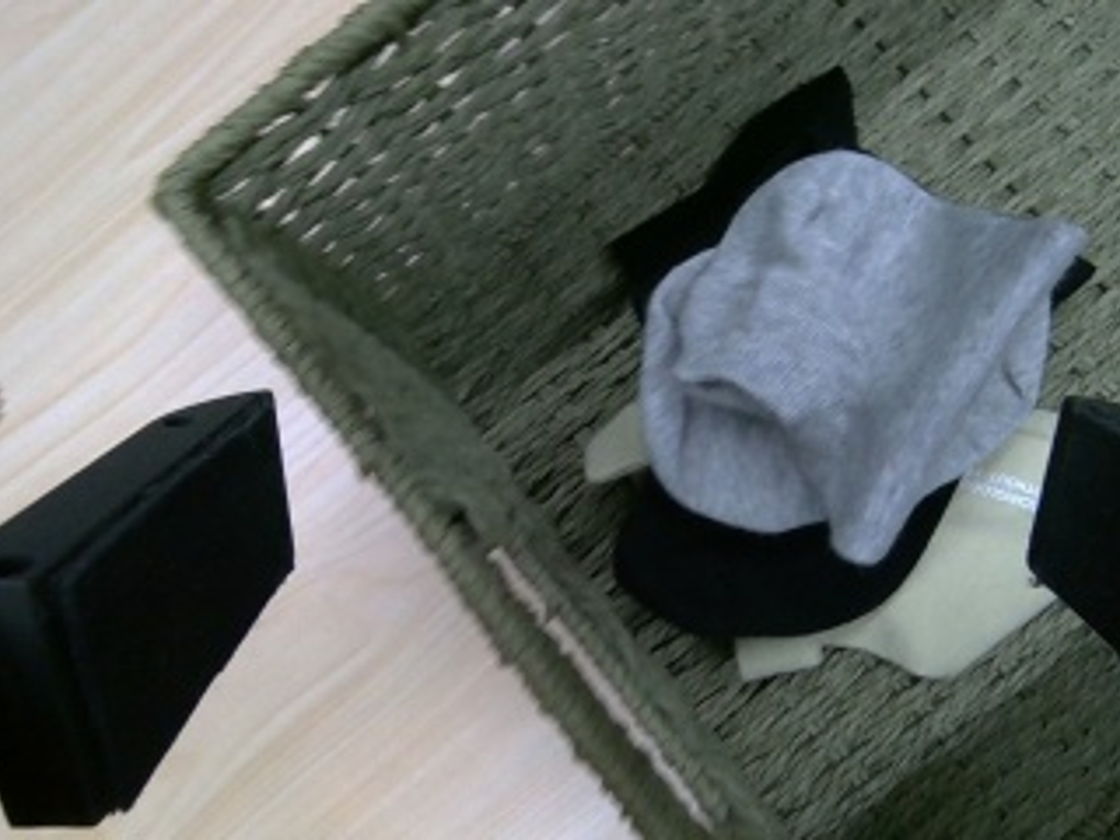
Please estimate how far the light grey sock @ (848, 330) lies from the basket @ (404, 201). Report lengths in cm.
about 11.6 centimetres
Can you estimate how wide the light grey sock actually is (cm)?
about 9.6 centimetres
